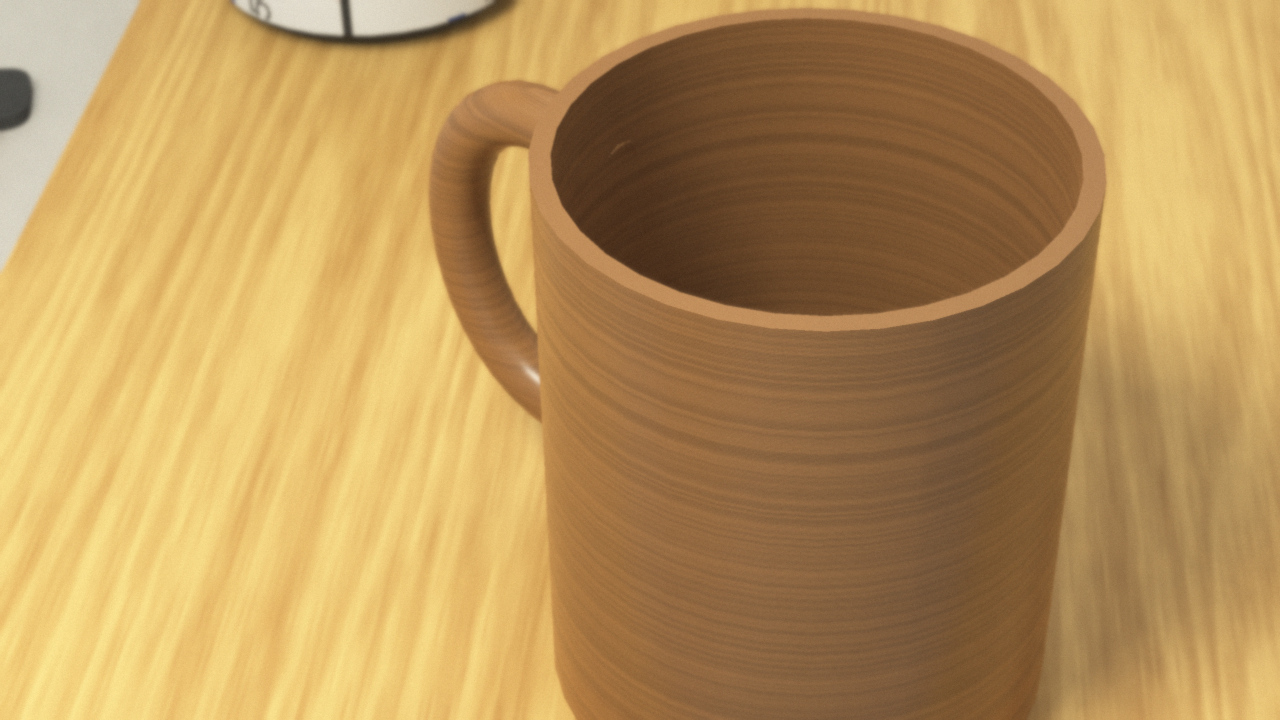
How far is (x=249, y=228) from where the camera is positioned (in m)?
0.456

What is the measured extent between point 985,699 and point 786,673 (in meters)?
0.034

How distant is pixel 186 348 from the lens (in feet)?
1.402

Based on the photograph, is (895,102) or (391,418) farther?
(391,418)

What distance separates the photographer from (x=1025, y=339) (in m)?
0.294

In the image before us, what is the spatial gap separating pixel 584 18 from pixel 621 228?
0.585ft

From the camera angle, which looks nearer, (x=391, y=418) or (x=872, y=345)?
(x=872, y=345)

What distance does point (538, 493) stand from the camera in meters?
0.395

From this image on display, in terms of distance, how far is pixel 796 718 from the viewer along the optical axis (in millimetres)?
324

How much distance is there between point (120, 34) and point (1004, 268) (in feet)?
0.807

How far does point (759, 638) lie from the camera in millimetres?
315

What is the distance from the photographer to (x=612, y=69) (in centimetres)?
32.9

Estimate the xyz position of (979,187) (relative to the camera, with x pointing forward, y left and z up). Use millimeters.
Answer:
(343, -49, 25)

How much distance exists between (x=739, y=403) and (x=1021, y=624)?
67 millimetres

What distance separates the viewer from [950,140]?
1.124 ft

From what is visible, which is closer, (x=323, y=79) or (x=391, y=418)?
(x=391, y=418)

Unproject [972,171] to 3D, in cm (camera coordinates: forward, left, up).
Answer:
(34.3, -4.8, 2.7)
